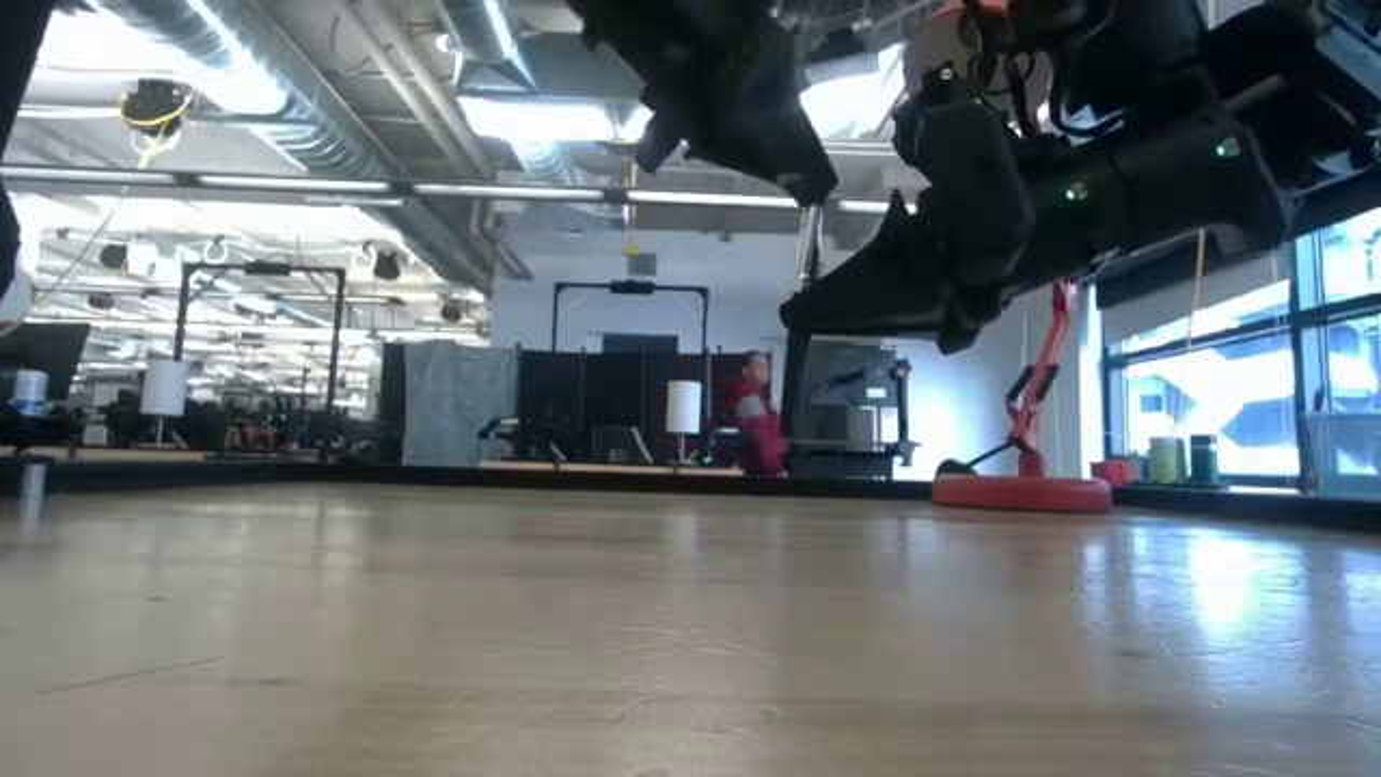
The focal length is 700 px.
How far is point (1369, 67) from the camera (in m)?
0.290
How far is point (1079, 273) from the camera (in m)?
0.332
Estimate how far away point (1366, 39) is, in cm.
30.9
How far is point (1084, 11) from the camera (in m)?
0.303
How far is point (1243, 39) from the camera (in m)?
0.299
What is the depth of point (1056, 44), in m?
0.318
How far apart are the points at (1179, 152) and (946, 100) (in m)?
0.097
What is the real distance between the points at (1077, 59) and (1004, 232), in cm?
12.7
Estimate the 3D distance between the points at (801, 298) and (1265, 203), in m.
0.196
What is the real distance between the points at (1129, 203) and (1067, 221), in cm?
2.5
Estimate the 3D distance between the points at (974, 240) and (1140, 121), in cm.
12.6
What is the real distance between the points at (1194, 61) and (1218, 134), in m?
0.037
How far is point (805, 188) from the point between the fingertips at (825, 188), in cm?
1.0
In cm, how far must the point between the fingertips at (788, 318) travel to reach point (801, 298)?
1.6
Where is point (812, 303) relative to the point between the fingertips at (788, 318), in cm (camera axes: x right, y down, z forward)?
0.9, -0.6, -1.5
